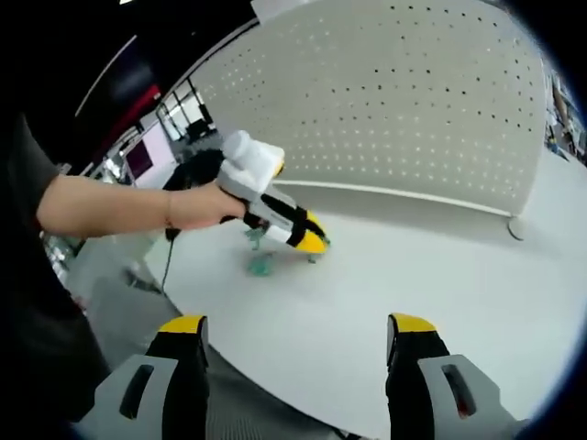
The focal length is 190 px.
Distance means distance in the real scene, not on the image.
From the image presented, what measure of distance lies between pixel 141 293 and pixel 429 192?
714mm

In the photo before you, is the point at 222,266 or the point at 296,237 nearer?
the point at 296,237

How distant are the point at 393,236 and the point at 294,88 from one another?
30.0 cm

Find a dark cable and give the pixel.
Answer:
(168, 261)

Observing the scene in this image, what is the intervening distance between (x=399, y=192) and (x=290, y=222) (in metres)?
0.224

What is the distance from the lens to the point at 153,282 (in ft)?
1.283

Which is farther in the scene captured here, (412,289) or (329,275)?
(329,275)

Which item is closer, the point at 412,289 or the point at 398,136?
the point at 412,289

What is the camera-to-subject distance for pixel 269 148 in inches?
8.64

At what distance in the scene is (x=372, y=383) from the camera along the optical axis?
0.487 ft

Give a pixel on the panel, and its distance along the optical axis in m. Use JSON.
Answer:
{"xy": [403, 110], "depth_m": 0.219}

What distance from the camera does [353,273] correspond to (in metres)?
0.258

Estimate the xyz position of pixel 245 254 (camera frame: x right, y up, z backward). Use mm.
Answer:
(-97, -51, -354)

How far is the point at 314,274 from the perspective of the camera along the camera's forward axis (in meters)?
0.279

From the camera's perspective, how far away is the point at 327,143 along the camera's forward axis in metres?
0.339

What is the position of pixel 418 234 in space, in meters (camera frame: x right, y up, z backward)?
(0.190, -0.011, -0.262)

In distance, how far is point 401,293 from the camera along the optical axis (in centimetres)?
21.3

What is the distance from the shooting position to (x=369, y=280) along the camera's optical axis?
0.795ft

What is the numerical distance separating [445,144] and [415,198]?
12.4 cm
